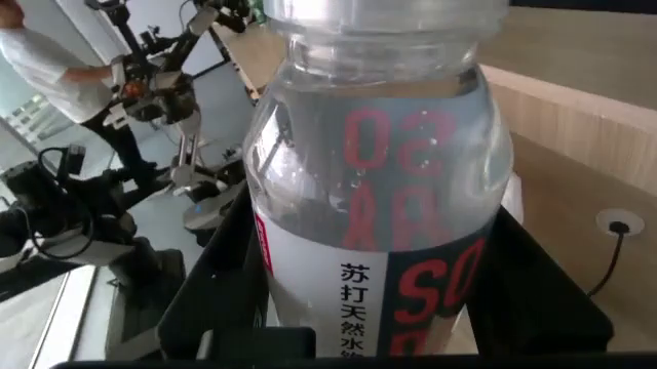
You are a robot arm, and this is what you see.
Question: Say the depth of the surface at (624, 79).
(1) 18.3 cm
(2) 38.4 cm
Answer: (2)

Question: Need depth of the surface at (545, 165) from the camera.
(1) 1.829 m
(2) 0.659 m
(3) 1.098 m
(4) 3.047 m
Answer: (2)

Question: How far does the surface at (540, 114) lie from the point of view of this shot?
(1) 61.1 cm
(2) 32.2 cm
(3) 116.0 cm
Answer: (1)

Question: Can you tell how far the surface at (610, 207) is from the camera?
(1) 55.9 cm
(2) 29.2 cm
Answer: (1)

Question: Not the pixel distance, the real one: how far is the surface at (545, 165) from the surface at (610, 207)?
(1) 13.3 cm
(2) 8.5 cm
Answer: (1)

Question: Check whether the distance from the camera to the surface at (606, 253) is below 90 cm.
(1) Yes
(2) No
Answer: (1)

